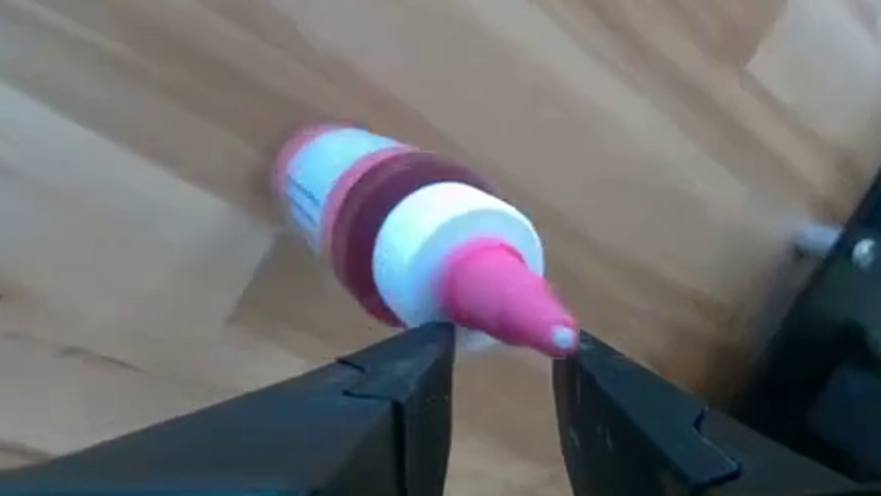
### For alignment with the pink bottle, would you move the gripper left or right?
left

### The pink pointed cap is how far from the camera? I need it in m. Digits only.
0.102

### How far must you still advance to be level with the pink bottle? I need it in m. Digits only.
0.009

